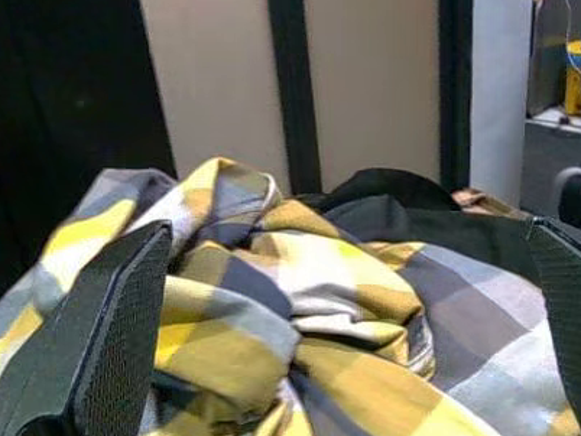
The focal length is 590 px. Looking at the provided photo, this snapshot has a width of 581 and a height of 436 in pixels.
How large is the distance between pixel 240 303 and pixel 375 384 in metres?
0.058

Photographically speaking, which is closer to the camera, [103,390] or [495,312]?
[103,390]

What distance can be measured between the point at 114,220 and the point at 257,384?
0.118 metres

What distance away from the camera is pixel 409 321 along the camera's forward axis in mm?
259

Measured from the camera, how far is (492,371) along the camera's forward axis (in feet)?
0.792

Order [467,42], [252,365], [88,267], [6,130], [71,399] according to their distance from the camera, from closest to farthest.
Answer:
[71,399], [88,267], [252,365], [6,130], [467,42]

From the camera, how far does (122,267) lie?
91 mm

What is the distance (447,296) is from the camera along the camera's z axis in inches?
10.74

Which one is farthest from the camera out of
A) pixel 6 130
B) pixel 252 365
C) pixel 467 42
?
pixel 467 42

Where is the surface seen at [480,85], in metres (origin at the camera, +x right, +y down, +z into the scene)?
(0.366, -0.255, 1.106)

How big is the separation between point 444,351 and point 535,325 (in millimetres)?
49

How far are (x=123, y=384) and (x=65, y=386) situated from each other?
0.046ft

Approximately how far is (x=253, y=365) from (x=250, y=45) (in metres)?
0.721

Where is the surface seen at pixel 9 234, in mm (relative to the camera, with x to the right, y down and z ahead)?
(-201, 11, 419)

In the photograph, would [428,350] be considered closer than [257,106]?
Yes

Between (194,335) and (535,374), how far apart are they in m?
0.139

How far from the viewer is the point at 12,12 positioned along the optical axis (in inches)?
14.77

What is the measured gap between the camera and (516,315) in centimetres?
26.7

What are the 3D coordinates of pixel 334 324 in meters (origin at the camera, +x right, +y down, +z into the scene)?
(0.018, 0.043, 0.243)

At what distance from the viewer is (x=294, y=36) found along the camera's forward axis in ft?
2.917

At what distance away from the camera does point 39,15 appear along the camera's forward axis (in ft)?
1.264

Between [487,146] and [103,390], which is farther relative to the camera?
[487,146]

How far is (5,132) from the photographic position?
15.63 inches
